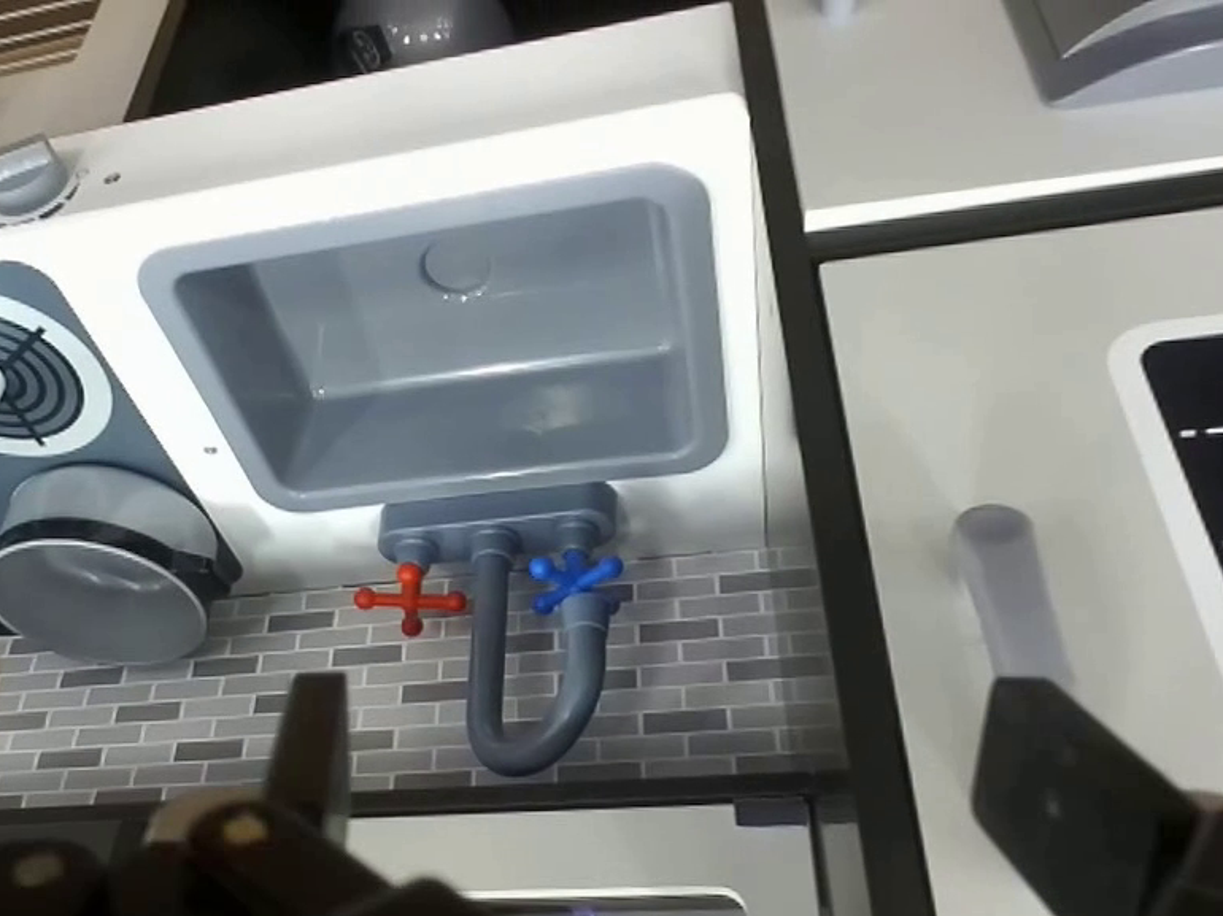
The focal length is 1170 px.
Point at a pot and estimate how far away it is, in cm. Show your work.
Location: (104, 577)
Opposite edges: (2, 532), (211, 601)
Size in pixels = sqrt((211 - 2)**2 + (601 - 532)**2) = 220 px
True size ~ 11.5 cm
Depth = focal length * true size / size in pixels = 1170 * 11.5 / 220 = 61.2 cm
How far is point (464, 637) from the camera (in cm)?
66.7
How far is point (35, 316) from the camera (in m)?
0.558
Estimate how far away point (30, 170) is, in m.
0.547
